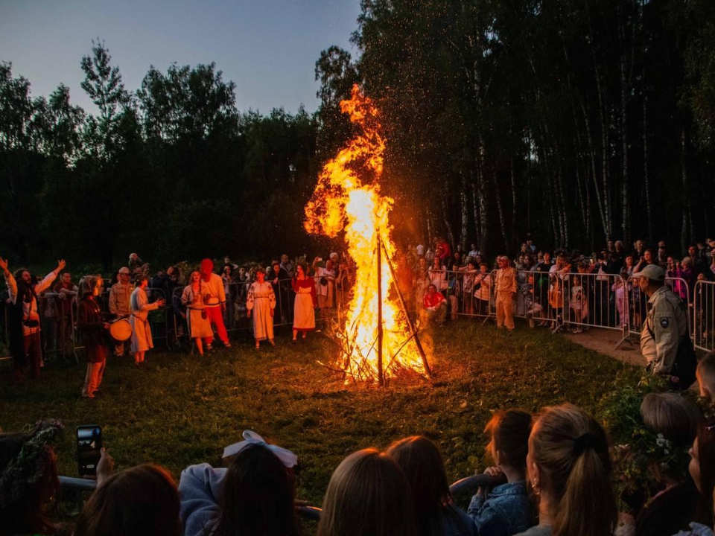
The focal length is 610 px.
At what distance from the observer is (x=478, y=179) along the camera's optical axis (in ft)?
82.8

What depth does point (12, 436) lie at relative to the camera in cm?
265

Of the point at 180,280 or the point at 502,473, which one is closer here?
the point at 502,473

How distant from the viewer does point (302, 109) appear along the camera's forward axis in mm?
47875

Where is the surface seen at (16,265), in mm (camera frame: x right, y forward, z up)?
(-22719, 40562, 174)

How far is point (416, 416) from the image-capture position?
8227 millimetres

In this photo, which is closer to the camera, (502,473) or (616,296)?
(502,473)

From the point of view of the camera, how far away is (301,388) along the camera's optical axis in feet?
32.4

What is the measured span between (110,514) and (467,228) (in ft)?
97.8

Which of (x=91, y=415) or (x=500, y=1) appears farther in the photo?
(x=500, y=1)

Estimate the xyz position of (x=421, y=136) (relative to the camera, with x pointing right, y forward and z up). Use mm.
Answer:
(2556, 24422, 5277)

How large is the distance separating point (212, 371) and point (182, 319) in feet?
11.1

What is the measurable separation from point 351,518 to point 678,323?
4710mm

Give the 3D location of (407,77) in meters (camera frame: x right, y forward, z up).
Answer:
(2.01, 24.38, 7.65)

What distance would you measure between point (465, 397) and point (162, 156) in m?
42.6

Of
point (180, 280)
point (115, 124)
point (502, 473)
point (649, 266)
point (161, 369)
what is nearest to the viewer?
point (502, 473)

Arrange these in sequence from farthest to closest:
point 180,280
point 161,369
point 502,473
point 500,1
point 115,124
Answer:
point 115,124
point 500,1
point 180,280
point 161,369
point 502,473

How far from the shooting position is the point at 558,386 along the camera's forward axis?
30.1ft

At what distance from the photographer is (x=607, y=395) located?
4.38 metres

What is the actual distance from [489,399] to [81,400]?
617 centimetres

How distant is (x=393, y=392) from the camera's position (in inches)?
369

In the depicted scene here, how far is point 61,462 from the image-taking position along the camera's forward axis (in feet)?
22.5

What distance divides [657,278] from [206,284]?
929 centimetres
